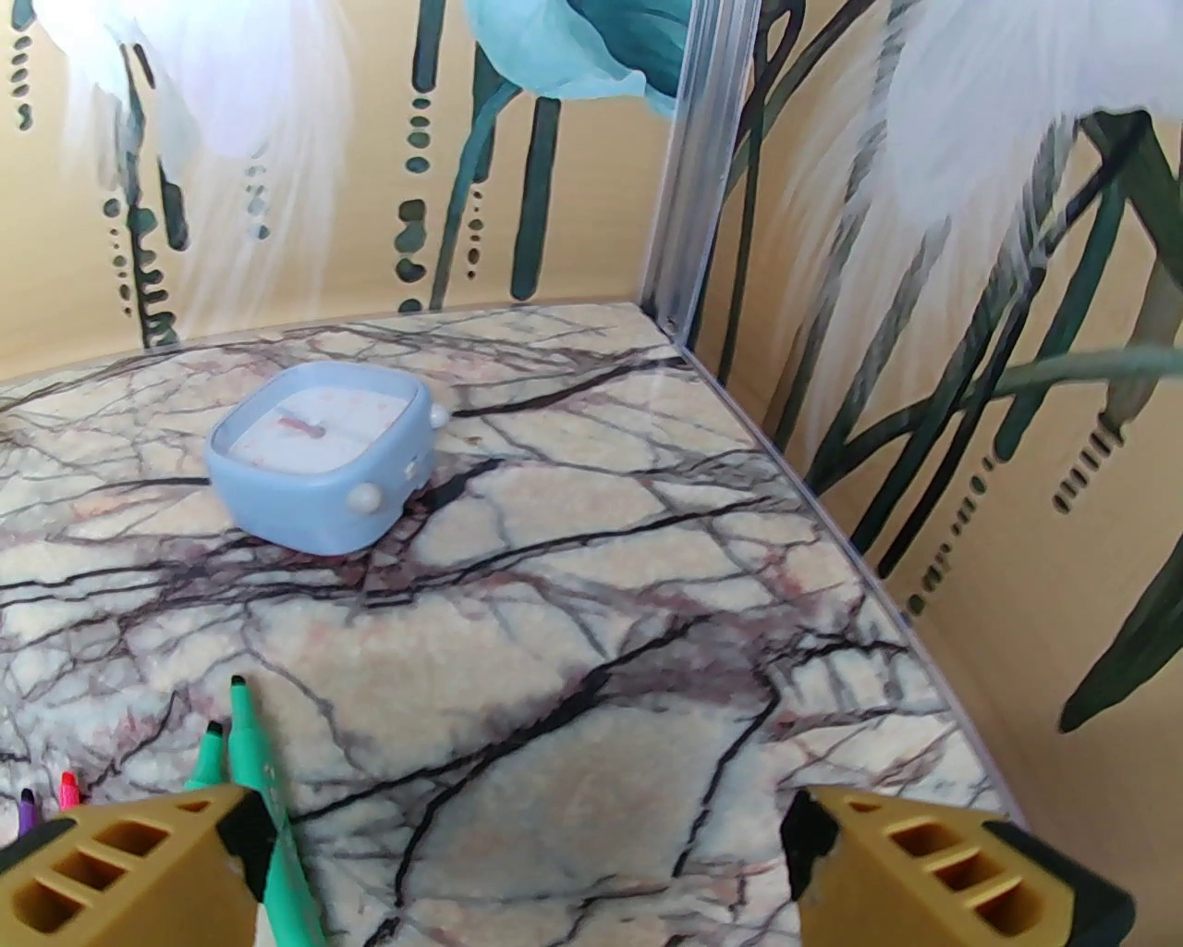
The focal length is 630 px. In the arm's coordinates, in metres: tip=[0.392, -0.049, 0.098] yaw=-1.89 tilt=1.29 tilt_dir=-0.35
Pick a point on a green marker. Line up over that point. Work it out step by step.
Green marker: pixel (293, 916)
Spot straight below the gripper: (507, 883)
Gap right in the picture: about -0.061 m
Gap up in the picture: about -0.021 m
Picture right, in the arm's axes = (cos(yaw), sin(yaw)) = (cos(-1.89), sin(-1.89)) = (-0.314, -0.949)
Picture up, in the arm's axes = (-sin(yaw), cos(yaw)) = (0.949, -0.314)
Move = gap right * picture right + gap up * picture up = -0.061 * (-0.314, -0.949) + (-0.021) * (0.949, -0.314) = (-0.001, 0.064) m
Goal = tip + move = (0.392, -0.049) + (-0.001, 0.064) = (0.391, 0.015) m
Length of the move = sqrt((-0.001)^2 + 0.064^2) = 0.064 m
Already lined up (within 0.02 m)? 0.064 >= 0.02, so no
